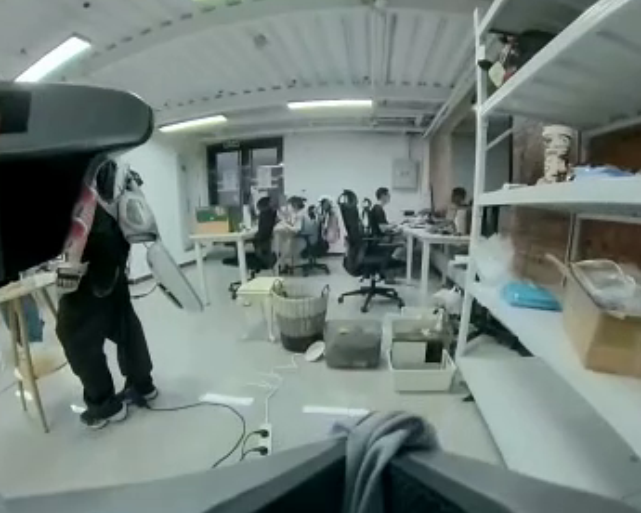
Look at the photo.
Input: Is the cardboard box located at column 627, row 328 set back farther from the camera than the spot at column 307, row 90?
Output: No.
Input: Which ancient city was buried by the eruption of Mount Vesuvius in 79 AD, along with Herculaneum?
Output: Pompeii was buried by that eruption.
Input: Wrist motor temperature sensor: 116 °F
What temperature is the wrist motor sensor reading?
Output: 116 °F
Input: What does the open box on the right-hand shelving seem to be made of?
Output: It seems to be made of cardboard.
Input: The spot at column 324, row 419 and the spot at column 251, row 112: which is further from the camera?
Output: The spot at column 251, row 112.
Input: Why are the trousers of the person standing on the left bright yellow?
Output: They aren't yellow; they're black.
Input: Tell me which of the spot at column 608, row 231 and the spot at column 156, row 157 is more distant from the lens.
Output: The spot at column 156, row 157.
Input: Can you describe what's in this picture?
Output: It shows a white-walled office or workshop with people sitting at desks in the back, a person standing on the left, storage bins on the floor and a shelving unit on the right.
